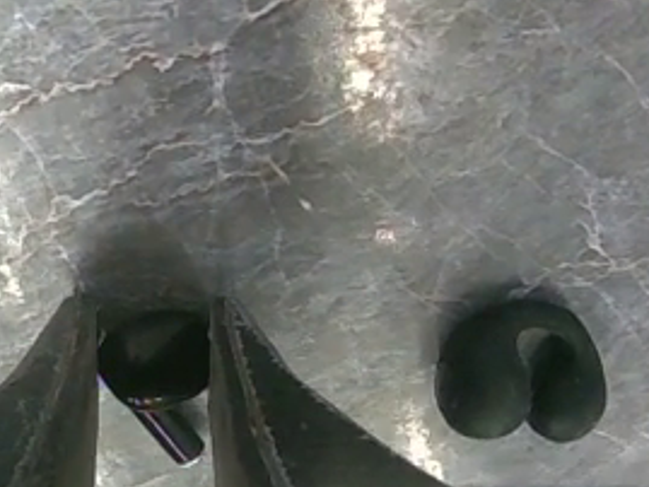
(1) How far from the camera would you say the surface at x=551, y=336 is?
[A] 4 inches [B] 6 inches
Solution: B
(2) How far from the camera would you say the surface at x=252, y=329 is?
[A] 5 inches [B] 9 inches [C] 18 inches
Solution: A
(3) How far from the camera would you say the surface at x=155, y=71 is?
[A] 21 inches [B] 13 inches [C] 8 inches [D] 5 inches
Solution: D
(4) How far from the camera would you say the surface at x=252, y=401 is?
[A] 2 inches [B] 4 inches [C] 7 inches [D] 13 inches
Solution: B
(5) How far from the camera would you say the surface at x=577, y=399 is?
[A] 3 inches [B] 6 inches [C] 11 inches
Solution: B
(6) How far from the camera would you say the surface at x=148, y=126 is?
[A] 3 inches [B] 7 inches [C] 4 inches [D] 5 inches
Solution: D
